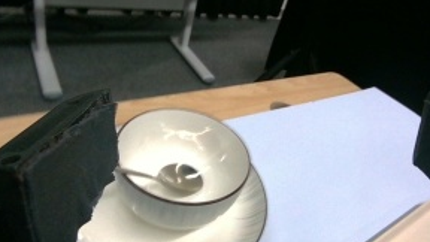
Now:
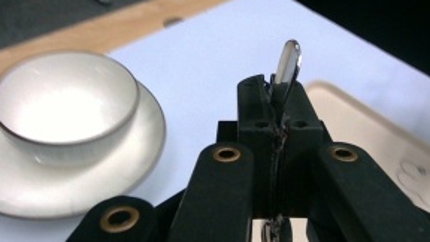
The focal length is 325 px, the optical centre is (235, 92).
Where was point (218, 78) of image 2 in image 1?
[324, 171]
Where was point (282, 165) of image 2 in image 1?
moved
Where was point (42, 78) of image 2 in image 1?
[161, 129]
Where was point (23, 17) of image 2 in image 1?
[136, 82]
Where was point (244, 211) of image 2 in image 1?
on the gripper
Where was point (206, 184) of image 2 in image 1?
on the gripper
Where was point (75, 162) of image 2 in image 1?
[172, 224]
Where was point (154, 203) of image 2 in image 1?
out of view
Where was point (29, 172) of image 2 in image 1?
[121, 222]
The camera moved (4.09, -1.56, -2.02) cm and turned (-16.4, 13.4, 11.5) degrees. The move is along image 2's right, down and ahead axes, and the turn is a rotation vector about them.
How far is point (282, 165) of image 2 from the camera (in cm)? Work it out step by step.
Match in image 1: it moved, so can't triangulate
Depth: about 8.3 cm
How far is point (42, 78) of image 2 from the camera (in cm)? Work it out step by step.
Match in image 1: (161, 129)
Lens distortion: small
Corrected for the turn = (161, 129) rotated by (16.4, -13.4, -11.5) degrees = (75, 58)
Disparity in x = 75 - 42 = 33 px
Pixels from centre = 75 - 235 = -160 px
Depth = (focal length * move right - pixels from centre * move ahead) / disparity = (325 * 4.09 - (-160) * (-2.02)) / 33 = (1329.25 - 323.2) / 33 = 1006.05 / 33 = 30.5 cm
